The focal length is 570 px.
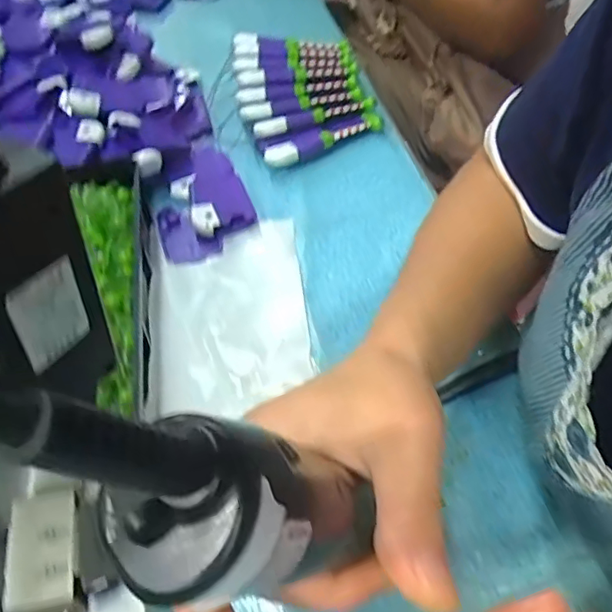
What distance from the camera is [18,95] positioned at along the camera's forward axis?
51.9 cm

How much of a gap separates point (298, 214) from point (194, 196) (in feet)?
0.29

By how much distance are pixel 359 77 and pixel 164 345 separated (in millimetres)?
328

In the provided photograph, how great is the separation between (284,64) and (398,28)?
36.6 cm

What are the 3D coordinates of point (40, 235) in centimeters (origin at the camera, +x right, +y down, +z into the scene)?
(-9.4, -2.5, 20.4)

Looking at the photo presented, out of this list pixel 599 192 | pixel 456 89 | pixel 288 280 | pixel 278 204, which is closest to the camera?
pixel 599 192

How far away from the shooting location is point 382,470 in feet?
0.60

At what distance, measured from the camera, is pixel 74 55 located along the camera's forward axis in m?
0.53

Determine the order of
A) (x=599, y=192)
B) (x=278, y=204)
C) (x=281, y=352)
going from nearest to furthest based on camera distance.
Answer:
1. (x=599, y=192)
2. (x=281, y=352)
3. (x=278, y=204)

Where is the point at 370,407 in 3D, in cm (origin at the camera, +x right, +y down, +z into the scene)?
(2.2, 3.6, 20.0)

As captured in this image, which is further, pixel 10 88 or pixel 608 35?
pixel 10 88

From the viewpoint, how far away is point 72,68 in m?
0.54

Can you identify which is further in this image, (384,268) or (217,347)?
(384,268)

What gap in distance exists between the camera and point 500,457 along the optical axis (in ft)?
1.17

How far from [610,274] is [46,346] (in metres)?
0.23

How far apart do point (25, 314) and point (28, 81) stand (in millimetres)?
413

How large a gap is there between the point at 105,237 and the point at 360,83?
29.5cm

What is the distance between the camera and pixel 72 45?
1.760 ft

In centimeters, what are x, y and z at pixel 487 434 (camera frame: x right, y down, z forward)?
(11.5, 8.2, 36.5)

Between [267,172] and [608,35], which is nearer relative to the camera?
[608,35]

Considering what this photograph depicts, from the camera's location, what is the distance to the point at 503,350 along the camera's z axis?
387 mm

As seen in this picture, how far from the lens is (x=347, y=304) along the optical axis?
434 millimetres

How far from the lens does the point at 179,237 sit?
1.578ft
